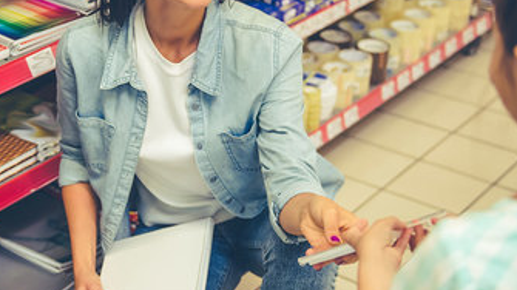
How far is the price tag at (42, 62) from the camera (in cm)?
232.4
